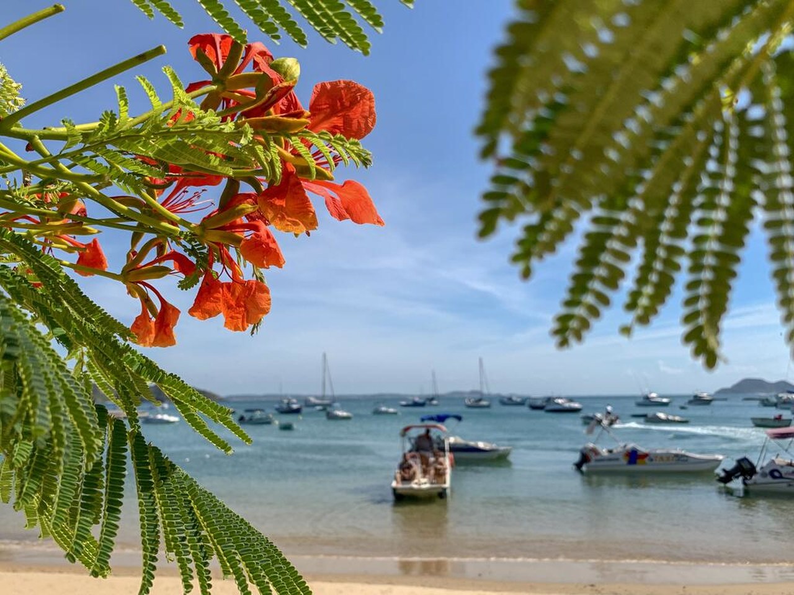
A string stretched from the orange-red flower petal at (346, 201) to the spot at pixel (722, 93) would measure 0.209m.
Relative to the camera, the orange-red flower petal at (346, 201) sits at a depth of 0.507m.
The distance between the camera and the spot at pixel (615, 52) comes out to 0.467m.
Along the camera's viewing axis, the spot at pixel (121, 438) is 0.516m out.
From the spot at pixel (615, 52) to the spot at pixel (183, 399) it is 0.306m.
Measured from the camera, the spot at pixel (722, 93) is 0.471m away.
